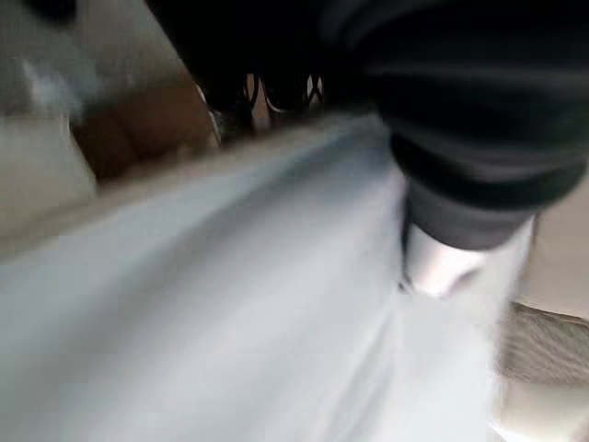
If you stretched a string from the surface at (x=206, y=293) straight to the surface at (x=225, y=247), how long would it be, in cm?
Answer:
approximately 1.7 centimeters
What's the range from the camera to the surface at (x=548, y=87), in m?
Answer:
approximately 0.083 meters
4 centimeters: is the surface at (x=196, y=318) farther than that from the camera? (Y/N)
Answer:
Y
